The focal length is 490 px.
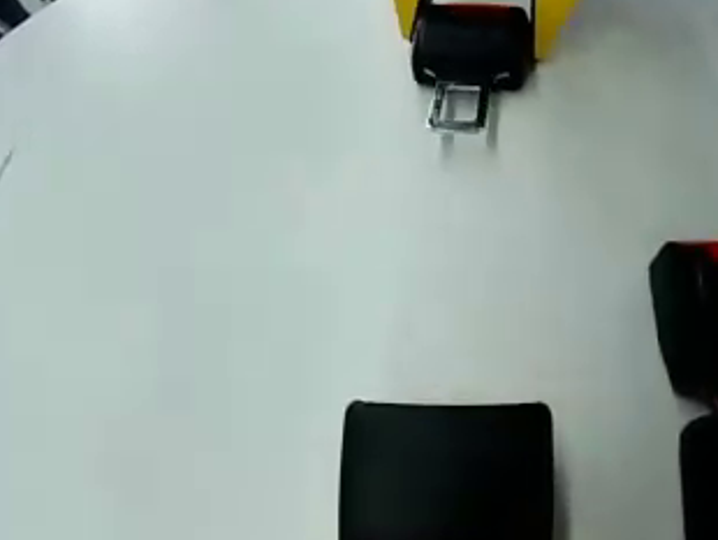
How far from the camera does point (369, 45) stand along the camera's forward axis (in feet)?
0.782

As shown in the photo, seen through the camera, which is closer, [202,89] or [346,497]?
[346,497]

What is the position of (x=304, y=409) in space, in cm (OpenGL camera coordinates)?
(-1.7, -4.2, -14.5)

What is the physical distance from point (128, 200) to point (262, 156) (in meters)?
0.072

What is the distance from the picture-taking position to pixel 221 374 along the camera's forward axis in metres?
0.159

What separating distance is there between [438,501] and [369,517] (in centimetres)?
1.6

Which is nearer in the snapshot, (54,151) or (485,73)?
(485,73)

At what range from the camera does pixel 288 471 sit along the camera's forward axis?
136mm

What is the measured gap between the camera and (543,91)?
196 mm

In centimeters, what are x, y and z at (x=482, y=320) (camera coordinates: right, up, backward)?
(3.8, -1.5, -14.6)

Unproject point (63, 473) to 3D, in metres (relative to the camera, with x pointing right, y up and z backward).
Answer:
(-0.120, -0.070, -0.156)

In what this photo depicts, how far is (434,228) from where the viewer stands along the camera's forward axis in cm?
16.8

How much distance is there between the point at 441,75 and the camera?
0.199m

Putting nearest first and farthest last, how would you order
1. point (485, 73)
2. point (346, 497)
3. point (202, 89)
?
1. point (346, 497)
2. point (485, 73)
3. point (202, 89)

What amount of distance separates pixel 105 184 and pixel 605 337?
0.241m

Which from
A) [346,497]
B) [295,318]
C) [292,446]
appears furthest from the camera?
[295,318]

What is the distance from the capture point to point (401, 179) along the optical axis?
0.183m

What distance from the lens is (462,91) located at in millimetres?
200

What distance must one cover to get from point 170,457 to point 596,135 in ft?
0.651

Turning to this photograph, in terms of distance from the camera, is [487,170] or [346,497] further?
[487,170]

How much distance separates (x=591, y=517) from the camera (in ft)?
0.358

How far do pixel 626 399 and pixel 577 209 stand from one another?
7.0cm

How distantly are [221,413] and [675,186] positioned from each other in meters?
0.183
